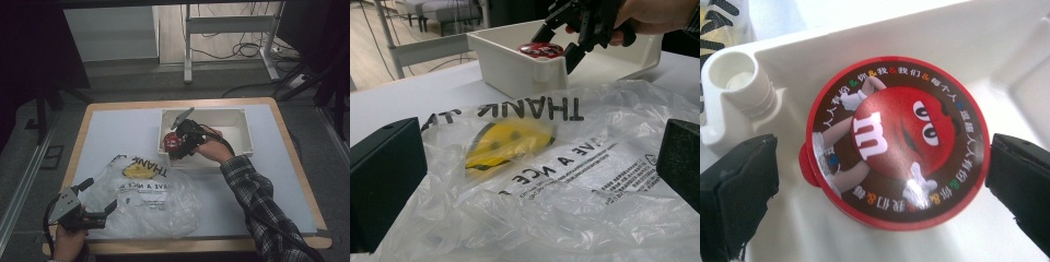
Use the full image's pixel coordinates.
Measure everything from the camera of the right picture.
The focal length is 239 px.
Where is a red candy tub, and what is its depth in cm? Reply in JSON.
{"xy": [898, 142], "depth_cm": 7.8}
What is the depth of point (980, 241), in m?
0.140
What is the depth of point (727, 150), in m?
0.071
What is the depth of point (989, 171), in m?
0.088
